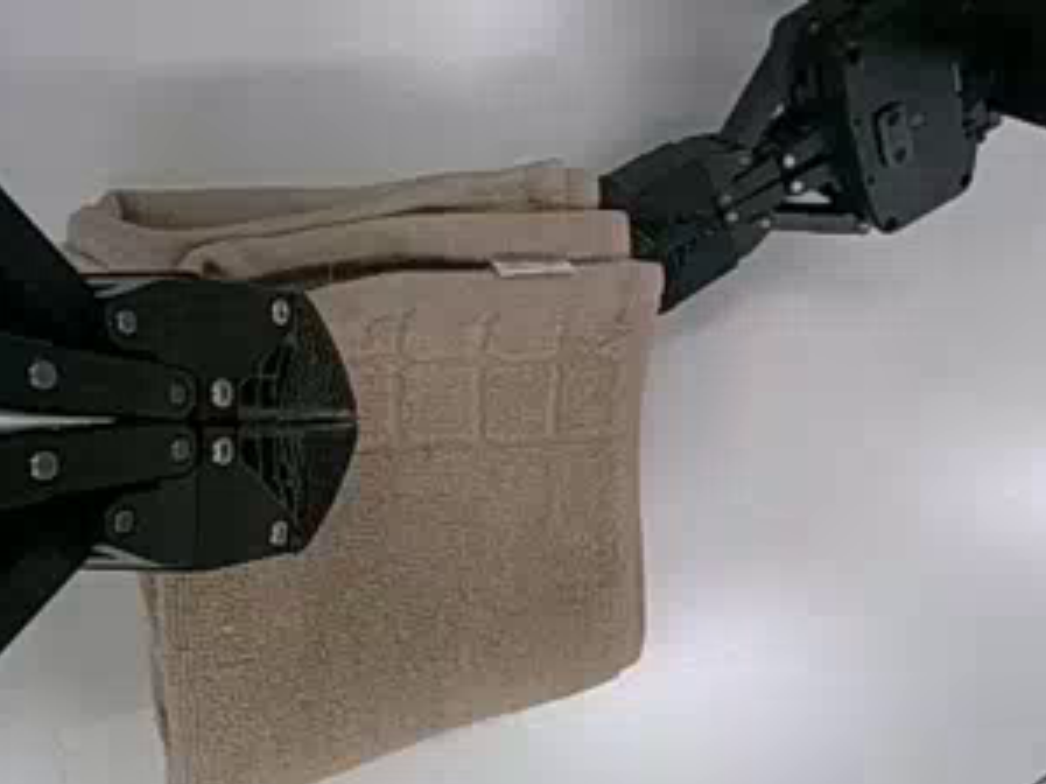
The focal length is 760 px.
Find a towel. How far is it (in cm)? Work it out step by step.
Location: (453, 610)
Opposite edges: (350, 189), (449, 727)
Size in the image = √((449 − 350)² + (727 − 189)²) = 547 px
Actual size ≈ 19.0 cm
Distance from the camera = focal length × actual size ÷ size in the image = 760 × 19.0 ÷ 547 = 26.4 cm
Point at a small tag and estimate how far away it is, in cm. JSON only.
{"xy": [512, 271], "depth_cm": 25.2}
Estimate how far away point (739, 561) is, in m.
0.39
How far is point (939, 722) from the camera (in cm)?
50.3
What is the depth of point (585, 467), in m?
0.29
